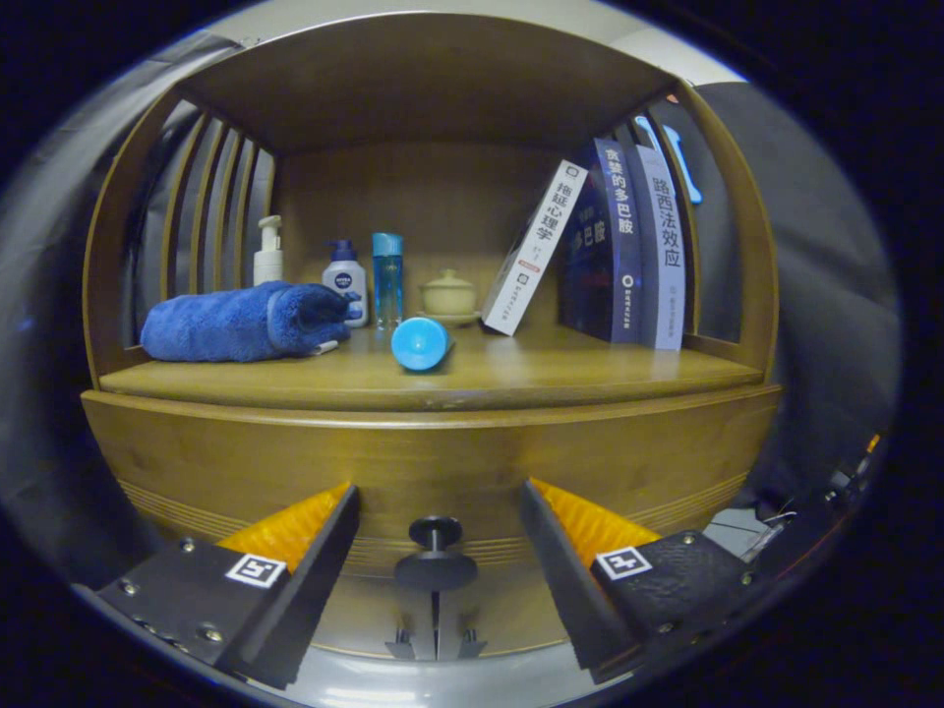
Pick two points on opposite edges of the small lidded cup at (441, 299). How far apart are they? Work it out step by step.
Real size ≈ 6.7 cm
Edge pixels: (423, 303), (476, 294)
Size in the image = √((476 - 423)² + (303 - 294)²) = 54 px
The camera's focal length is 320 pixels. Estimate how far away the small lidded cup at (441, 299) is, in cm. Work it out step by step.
Distance from the camera = focal length × real size / size in the image = 320 × 6.7 / 54 = 39.7 cm
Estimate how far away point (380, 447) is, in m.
0.138
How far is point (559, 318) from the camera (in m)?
0.466
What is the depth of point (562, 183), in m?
0.281
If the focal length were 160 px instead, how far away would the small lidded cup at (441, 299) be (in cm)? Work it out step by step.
Distance from the camera = focal length × real size / size in the image = 160 × 6.7 / 54 = 19.9 cm
